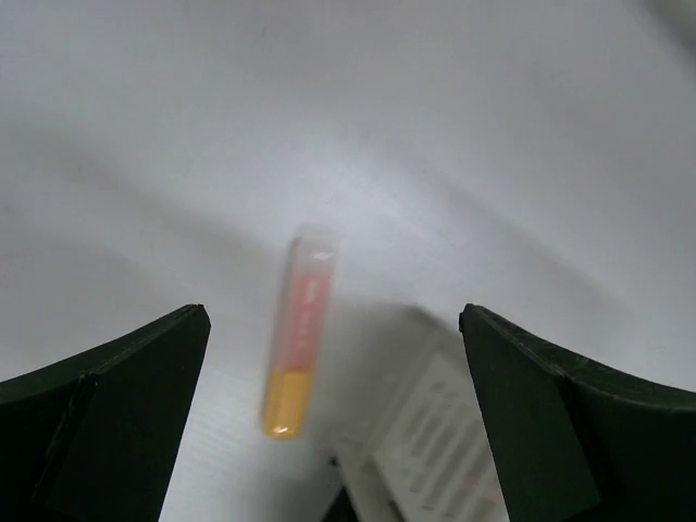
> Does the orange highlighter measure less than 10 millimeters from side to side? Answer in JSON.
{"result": false}
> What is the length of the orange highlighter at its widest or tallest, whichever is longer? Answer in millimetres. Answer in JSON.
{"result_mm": 119}
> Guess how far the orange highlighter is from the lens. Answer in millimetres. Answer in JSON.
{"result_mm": 239}
